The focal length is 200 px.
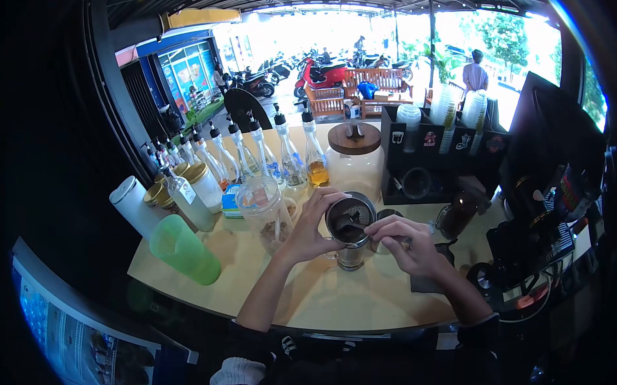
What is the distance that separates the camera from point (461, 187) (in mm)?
419

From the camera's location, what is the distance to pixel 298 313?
0.38 m

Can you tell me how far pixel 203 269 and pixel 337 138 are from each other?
454 mm

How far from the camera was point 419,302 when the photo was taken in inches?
13.69

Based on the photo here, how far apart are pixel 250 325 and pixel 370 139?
0.45 m

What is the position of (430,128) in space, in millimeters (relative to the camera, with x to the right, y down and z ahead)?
(286, -154, 394)

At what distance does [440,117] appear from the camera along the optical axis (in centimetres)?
39.2

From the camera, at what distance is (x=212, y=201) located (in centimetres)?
59.2

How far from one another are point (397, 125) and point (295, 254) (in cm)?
35.3

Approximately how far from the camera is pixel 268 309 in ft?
0.99

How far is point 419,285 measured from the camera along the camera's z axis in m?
0.35

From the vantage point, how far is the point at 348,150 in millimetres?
419

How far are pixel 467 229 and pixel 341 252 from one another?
389 millimetres

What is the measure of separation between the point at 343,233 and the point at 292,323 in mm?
230

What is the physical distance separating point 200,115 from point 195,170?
17.187 ft

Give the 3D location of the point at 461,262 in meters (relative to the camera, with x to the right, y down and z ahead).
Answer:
(0.389, 0.176, 0.378)

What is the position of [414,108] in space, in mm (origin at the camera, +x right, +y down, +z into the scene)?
(257, -207, 410)

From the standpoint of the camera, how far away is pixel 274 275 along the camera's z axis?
30.6 centimetres
